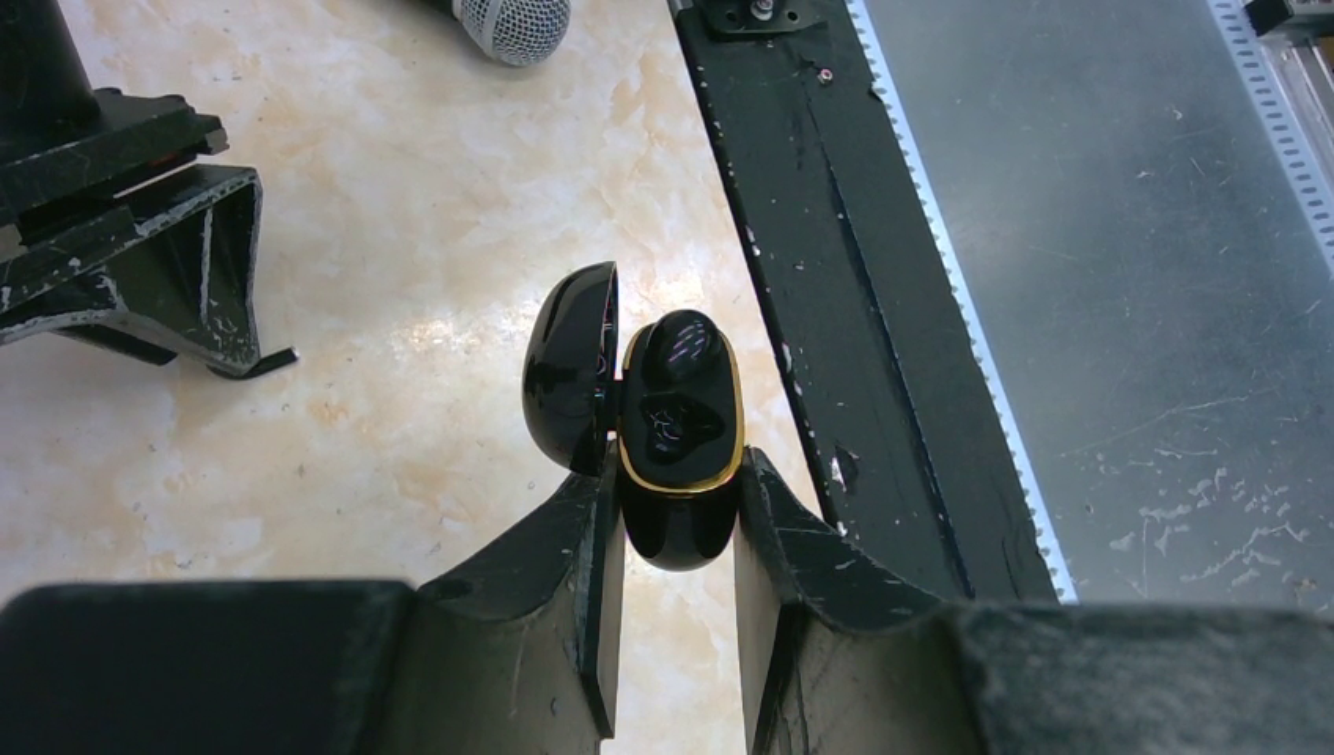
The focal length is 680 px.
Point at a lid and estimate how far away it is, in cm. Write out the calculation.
Position in the image: (571, 367)
Opposite edges: (524, 368), (614, 368)
Span in pixels = 614 − 524 = 90 px
True span ≈ 1.6 cm
Distance = focal length × true span ÷ span in pixels = 680 × 1.6 ÷ 90 = 12.1 cm
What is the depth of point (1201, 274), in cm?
46.2
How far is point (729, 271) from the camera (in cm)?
35.4
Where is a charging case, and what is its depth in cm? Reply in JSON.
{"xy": [677, 510], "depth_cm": 11.4}
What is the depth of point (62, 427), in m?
0.250
